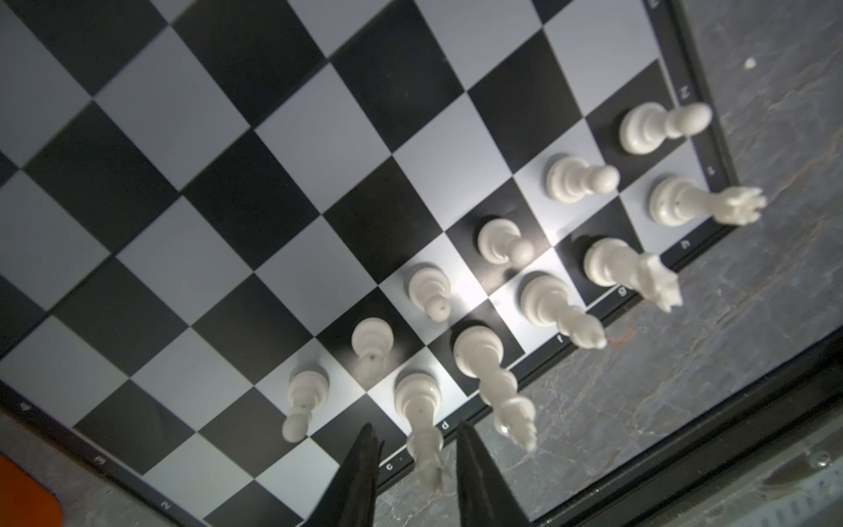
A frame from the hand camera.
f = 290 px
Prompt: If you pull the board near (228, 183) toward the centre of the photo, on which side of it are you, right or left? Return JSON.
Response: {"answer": "right"}

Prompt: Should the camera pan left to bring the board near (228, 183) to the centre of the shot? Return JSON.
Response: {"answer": "yes"}

